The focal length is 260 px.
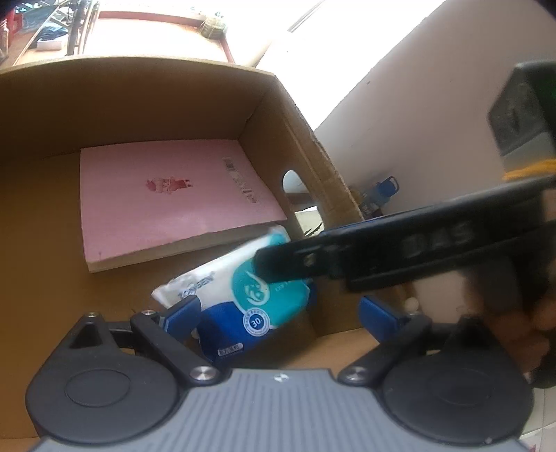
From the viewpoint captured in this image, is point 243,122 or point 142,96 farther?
point 243,122

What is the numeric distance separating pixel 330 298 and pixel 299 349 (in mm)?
62

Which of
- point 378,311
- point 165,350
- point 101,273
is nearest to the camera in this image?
point 165,350

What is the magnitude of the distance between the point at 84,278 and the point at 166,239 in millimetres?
84

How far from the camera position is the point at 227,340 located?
151mm

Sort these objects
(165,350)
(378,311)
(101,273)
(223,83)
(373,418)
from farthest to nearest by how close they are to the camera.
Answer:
(223,83), (101,273), (378,311), (165,350), (373,418)

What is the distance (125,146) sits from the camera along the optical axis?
0.230 metres

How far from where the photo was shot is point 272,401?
5.1cm

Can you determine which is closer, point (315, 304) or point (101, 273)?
point (101, 273)

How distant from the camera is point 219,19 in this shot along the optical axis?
5.245ft

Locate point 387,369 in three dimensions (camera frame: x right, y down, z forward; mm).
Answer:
(30, 39, 63)

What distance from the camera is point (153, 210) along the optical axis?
0.198m

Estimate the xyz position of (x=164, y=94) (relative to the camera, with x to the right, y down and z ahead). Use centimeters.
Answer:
(-12.4, -14.6, 22.3)

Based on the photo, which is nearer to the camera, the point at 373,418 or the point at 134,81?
the point at 373,418

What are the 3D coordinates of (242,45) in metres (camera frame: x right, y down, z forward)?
(-0.293, -1.360, 1.504)

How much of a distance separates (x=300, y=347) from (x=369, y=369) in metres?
0.203

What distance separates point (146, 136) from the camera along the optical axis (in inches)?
10.11

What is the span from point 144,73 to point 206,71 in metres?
0.066

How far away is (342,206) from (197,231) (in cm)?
12.6

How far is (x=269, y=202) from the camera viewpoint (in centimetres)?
27.6

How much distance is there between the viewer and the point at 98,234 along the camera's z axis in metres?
0.159

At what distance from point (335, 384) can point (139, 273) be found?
0.648 feet

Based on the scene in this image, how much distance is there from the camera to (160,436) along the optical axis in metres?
0.036
